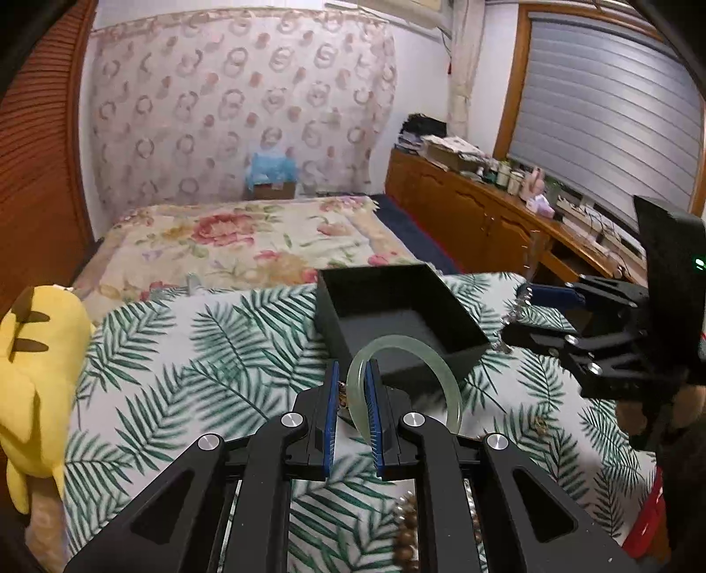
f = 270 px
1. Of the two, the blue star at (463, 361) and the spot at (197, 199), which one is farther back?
blue star not found
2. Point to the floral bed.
(247, 243)
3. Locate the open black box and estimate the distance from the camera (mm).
(336, 318), 216 mm
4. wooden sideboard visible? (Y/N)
Y
